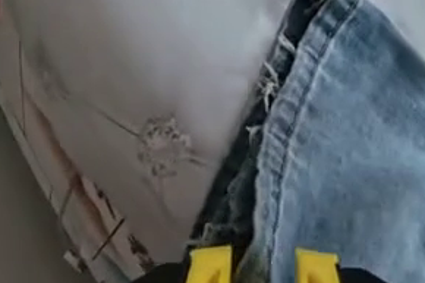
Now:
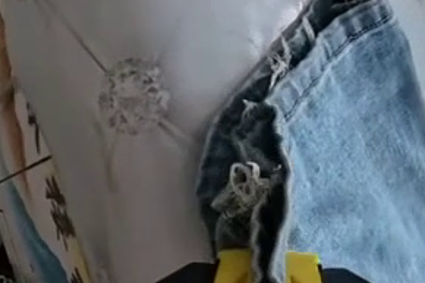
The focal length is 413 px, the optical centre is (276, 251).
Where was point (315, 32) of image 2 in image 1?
[294, 44]
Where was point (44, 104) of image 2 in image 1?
[104, 178]
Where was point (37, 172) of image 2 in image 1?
[119, 235]
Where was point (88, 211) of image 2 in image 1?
[164, 250]
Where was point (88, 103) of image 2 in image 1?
[133, 164]
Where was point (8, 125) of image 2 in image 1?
[85, 206]
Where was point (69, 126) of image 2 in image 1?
[127, 187]
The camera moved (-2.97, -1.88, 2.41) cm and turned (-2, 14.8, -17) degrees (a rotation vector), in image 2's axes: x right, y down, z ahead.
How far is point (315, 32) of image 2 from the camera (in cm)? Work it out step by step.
Same point in image 1: (294, 44)
Lens distortion: too large to triangulate
Estimated depth ≈ 23.2 cm
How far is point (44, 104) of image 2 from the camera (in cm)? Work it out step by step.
Same point in image 1: (104, 178)
Lens distortion: too large to triangulate
Estimated depth ≈ 20.7 cm
